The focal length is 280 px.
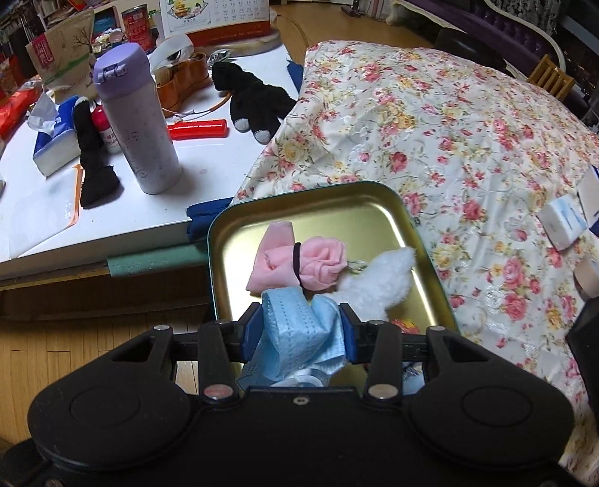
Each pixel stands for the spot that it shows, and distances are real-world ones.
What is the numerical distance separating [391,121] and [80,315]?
2.268 ft

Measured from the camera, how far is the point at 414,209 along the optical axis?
27.1 cm

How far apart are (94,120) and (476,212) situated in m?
0.48

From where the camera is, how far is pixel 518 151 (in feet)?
0.88

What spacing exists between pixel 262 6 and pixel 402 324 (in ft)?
2.12

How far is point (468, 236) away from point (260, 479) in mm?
257

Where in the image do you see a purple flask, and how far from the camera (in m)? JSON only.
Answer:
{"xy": [135, 120], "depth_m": 0.216}

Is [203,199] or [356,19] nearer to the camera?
[203,199]

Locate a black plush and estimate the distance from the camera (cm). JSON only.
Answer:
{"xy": [251, 97], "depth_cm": 37.6}

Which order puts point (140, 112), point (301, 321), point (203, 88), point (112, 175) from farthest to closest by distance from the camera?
point (203, 88) > point (112, 175) > point (140, 112) > point (301, 321)

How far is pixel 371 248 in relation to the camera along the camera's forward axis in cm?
27.2

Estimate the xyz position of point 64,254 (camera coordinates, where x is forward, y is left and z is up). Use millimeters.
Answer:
(277, 321, -14)

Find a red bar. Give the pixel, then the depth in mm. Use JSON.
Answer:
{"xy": [198, 129], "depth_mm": 350}

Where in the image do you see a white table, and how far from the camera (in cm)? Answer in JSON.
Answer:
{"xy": [210, 157], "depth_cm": 34.0}

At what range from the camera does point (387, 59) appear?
0.36 meters

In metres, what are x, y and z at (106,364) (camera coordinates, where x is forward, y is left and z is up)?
(0.061, 0.057, -0.035)

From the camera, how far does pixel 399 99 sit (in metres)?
0.31

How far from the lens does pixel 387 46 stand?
40.6 cm

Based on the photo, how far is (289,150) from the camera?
0.971 ft

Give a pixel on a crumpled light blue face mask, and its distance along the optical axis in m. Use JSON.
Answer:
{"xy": [295, 333], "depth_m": 0.118}

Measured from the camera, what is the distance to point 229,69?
1.261 feet

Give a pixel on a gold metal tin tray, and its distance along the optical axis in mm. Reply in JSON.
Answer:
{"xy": [330, 198], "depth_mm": 289}

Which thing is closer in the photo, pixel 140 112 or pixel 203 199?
pixel 140 112
